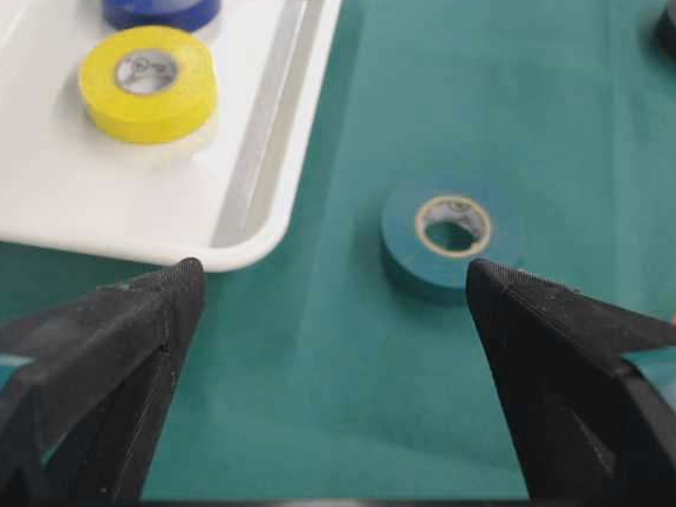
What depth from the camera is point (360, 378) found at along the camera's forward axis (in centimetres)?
34.5

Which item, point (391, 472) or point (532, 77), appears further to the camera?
point (532, 77)

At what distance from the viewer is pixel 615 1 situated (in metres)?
0.51

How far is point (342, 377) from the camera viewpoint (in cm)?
34.5

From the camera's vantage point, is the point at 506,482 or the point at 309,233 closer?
the point at 506,482

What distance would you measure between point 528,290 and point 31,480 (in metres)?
0.09

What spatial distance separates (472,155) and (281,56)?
0.13 m

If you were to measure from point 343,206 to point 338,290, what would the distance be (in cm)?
5.2

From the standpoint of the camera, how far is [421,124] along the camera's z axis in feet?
1.43

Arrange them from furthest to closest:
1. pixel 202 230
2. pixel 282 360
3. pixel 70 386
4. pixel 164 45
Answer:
pixel 164 45 → pixel 202 230 → pixel 282 360 → pixel 70 386

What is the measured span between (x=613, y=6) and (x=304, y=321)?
12.58 inches

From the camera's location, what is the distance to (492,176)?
0.42 meters

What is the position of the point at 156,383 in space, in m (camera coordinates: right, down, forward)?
(-0.034, 0.024, 0.139)

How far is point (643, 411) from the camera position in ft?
0.30

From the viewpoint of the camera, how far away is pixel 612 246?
0.39 metres

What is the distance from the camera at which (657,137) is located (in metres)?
0.44

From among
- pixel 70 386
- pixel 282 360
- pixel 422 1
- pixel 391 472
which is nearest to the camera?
pixel 70 386

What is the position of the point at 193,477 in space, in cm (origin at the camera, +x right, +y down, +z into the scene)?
(-6.1, 9.5, 31.6)

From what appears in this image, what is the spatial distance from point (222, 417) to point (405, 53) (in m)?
0.26

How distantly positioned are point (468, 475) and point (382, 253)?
0.12 m

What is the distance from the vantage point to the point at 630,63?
474mm

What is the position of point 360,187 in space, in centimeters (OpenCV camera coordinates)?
(1.2, -3.6, 40.7)
